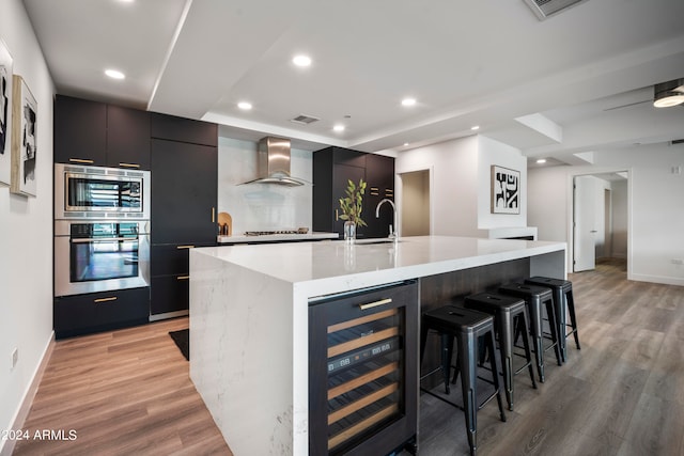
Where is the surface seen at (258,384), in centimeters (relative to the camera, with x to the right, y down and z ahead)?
(-34, 64, 130)

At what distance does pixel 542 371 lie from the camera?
7.32 feet

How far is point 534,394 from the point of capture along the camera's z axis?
2088 mm

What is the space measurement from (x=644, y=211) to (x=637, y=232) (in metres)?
0.39

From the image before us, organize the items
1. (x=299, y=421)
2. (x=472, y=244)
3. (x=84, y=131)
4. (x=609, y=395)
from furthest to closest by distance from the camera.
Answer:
(x=84, y=131) → (x=472, y=244) → (x=609, y=395) → (x=299, y=421)

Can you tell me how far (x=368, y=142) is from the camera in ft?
16.9

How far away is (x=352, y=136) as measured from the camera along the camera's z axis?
17.3ft

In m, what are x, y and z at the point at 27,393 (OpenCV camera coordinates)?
(-1.93, 1.01, 1.96)

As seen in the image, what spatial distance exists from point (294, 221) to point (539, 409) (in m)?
4.28

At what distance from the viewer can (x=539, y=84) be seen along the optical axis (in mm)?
3154

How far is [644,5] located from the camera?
6.82 feet

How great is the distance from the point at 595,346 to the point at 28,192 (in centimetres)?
450

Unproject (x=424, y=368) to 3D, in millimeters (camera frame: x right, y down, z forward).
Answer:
(544, 926, 2105)

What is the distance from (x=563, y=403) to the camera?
1988 millimetres

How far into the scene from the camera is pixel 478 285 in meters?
2.51

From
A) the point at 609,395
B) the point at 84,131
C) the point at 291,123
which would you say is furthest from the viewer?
the point at 291,123

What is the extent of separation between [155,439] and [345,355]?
1241 millimetres

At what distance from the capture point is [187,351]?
2.80 meters

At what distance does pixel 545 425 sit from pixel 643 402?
2.57ft

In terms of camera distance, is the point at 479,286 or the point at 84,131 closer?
the point at 479,286

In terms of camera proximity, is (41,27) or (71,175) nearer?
(41,27)

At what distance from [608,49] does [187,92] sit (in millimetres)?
3653

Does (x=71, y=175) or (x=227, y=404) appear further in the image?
(x=71, y=175)
